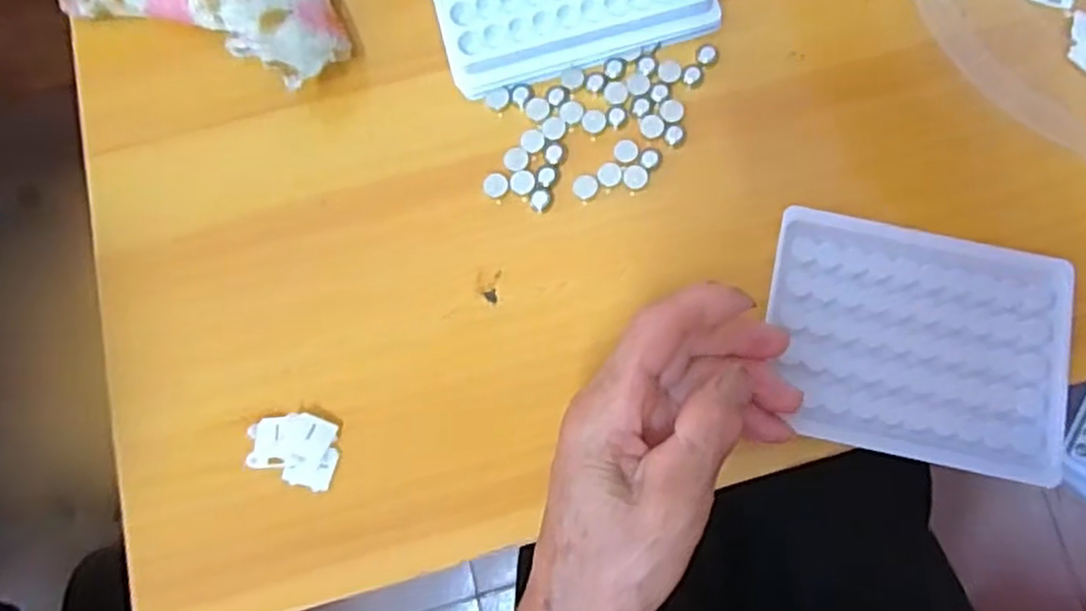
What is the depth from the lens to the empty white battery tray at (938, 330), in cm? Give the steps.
Edges: (767, 316), (1068, 376)
True size across the view ≈ 13.4 cm
Size in the image = √((1068 − 767)² + (376 − 316)²) = 307 px
Focal length ≈ 740 px
Distance = focal length × true size / size in the image = 740 × 13.4 / 307 = 32.3 cm
